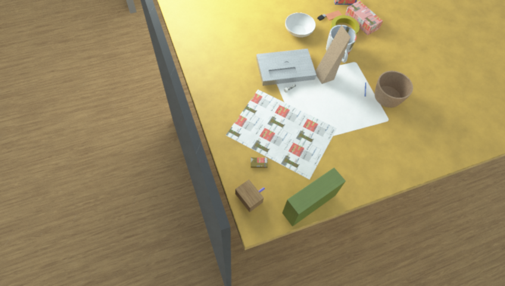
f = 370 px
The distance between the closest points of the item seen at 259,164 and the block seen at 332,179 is 5 inches.
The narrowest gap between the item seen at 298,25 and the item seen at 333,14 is 3 inches.
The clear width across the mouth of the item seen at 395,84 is 4 inches.
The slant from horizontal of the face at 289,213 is 90°.
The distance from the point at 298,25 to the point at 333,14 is 6 inches.
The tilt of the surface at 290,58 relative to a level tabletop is 1°.
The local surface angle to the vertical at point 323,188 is 90°.
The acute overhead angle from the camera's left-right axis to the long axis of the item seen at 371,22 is 55°.
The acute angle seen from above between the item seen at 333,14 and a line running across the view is 25°.
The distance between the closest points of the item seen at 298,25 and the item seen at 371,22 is 6 inches.
